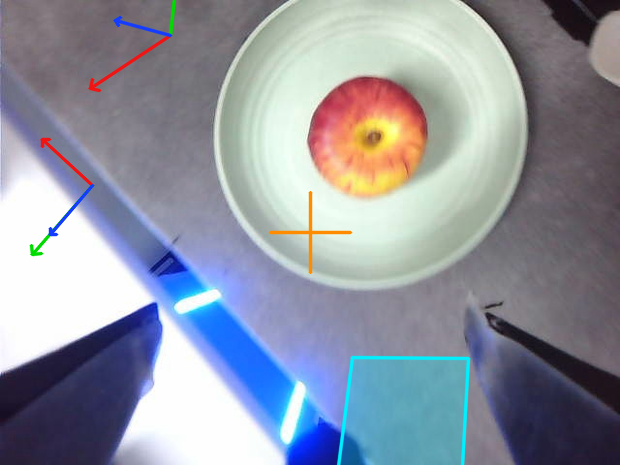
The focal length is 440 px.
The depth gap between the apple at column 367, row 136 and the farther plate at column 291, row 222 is 7.3 centimetres.
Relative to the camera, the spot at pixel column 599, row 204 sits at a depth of 28.3 centimetres.
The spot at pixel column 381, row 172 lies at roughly 24.1 centimetres from the camera.
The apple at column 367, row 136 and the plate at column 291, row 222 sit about 9.8 centimetres from each other.
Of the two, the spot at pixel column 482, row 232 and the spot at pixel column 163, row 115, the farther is the spot at pixel column 163, row 115.
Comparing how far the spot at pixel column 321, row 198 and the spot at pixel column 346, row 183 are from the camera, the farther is the spot at pixel column 321, row 198.
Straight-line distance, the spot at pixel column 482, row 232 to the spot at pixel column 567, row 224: 6.1 centimetres.
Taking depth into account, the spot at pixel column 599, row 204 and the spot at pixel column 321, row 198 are 18.1 centimetres apart.
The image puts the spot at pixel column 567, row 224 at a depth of 28.8 centimetres.
